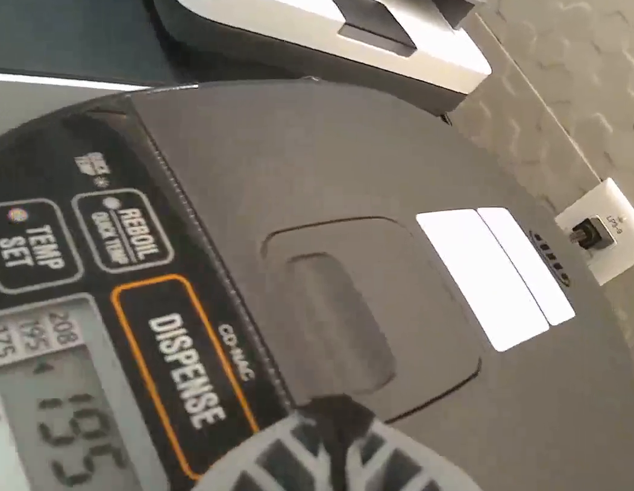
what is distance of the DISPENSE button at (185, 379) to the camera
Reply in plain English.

The DISPENSE button at (185, 379) appears at a camera distance of 4.7 inches.

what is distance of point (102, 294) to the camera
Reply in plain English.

Point (102, 294) appears at a camera distance of 4.8 inches.

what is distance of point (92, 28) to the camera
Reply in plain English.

Point (92, 28) appears at a camera distance of 12.9 inches.

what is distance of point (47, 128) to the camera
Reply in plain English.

Point (47, 128) appears at a camera distance of 5.7 inches.

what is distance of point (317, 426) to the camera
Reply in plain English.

Point (317, 426) appears at a camera distance of 3.9 inches.

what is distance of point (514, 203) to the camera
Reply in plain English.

Point (514, 203) appears at a camera distance of 10.0 inches.

